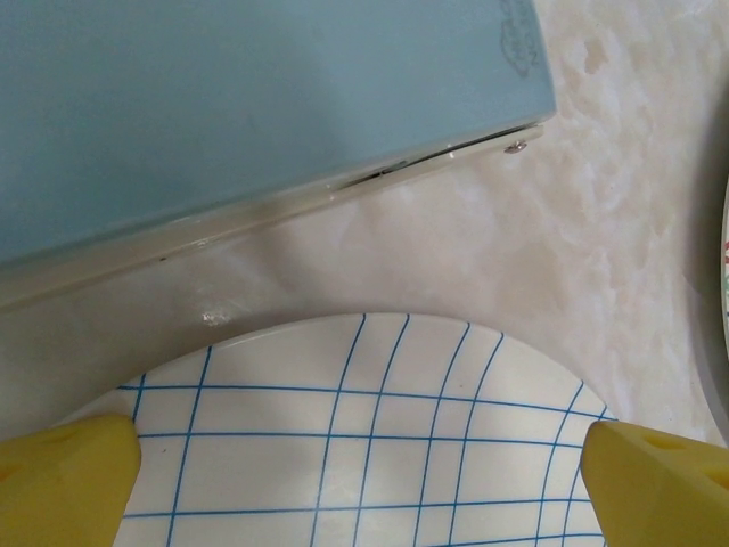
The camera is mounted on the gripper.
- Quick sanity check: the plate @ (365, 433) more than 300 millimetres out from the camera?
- No
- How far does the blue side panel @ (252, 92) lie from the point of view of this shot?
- Around 57 millimetres
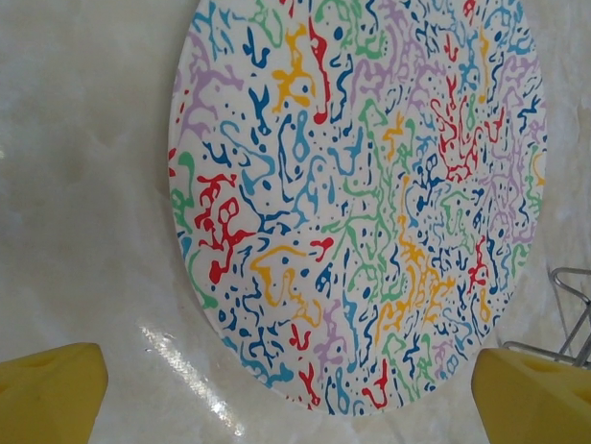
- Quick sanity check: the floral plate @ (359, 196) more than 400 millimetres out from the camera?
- No
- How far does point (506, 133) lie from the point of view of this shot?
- Around 246 millimetres
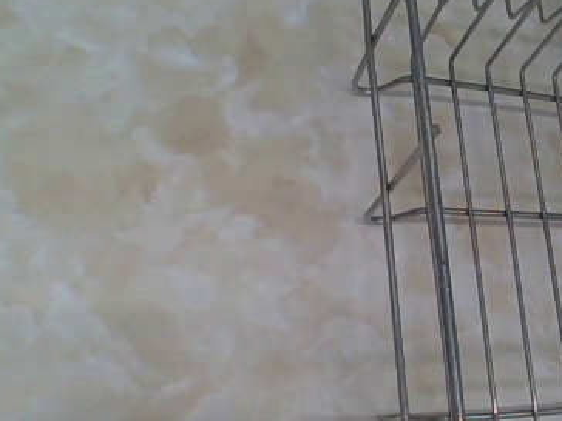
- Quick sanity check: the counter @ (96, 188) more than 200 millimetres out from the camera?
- Yes
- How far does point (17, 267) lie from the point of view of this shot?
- Around 287 millimetres
